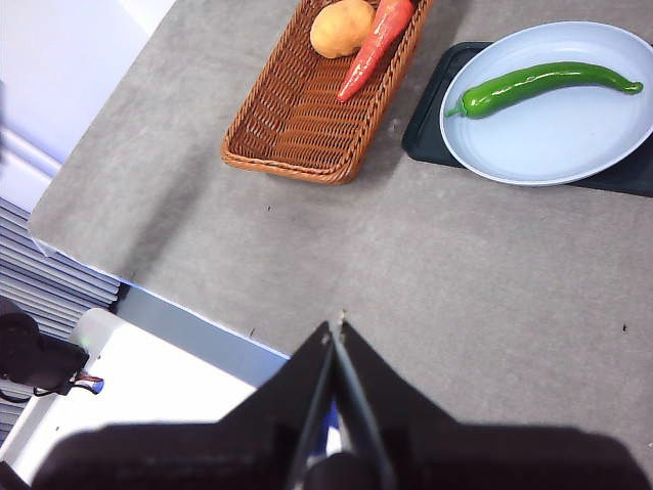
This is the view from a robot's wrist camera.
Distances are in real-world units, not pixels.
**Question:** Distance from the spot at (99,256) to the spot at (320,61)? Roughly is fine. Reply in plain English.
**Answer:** Straight line: 41 centimetres.

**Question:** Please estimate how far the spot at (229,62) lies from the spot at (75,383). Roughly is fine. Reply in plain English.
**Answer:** Roughly 51 centimetres.

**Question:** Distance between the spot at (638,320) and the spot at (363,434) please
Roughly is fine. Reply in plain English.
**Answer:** 35 centimetres or so.

